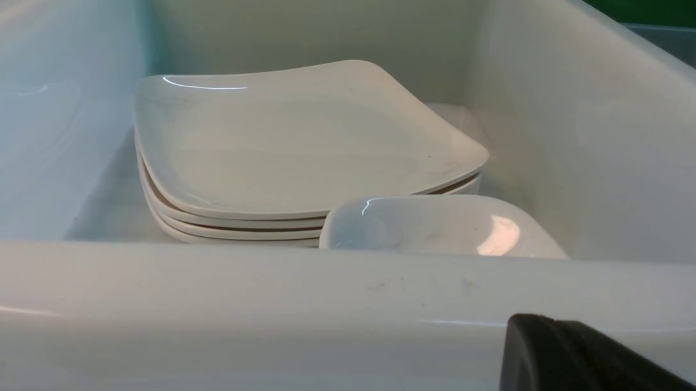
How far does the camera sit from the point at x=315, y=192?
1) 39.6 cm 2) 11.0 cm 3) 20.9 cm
1
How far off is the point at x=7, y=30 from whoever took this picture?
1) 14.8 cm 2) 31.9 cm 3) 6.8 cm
2
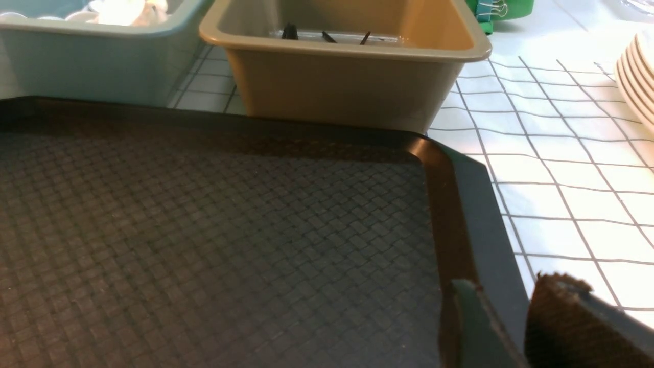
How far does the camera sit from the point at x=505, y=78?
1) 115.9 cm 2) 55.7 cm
2
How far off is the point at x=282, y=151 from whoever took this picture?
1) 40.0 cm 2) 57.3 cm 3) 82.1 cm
1
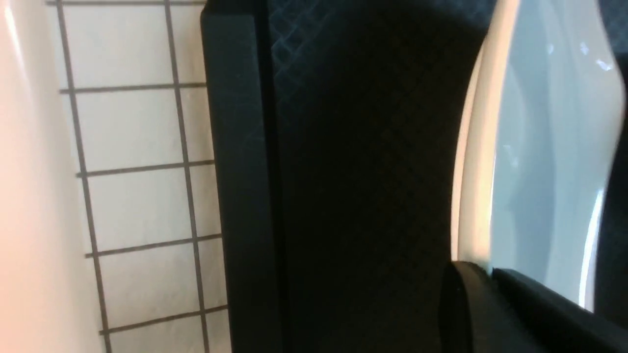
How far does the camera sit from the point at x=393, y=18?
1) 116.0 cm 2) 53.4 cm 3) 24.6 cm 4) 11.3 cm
3
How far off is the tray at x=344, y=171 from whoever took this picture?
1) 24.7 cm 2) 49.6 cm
1
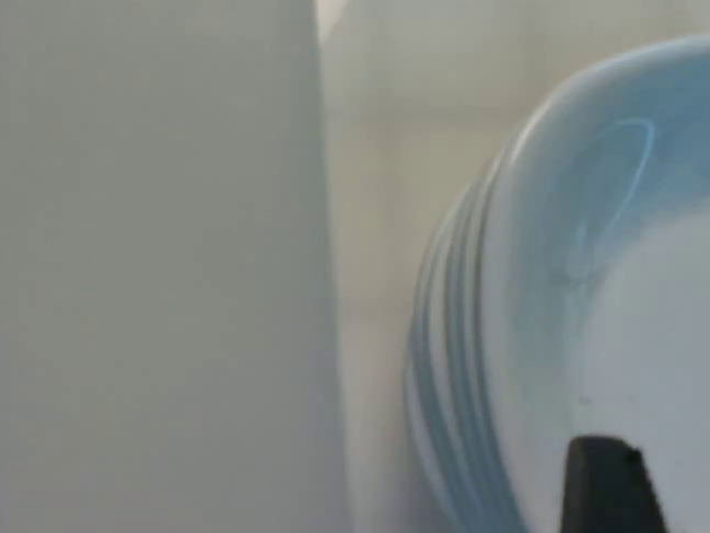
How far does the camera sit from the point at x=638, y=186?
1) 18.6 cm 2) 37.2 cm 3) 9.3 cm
1
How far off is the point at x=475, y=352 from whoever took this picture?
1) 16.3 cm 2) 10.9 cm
1
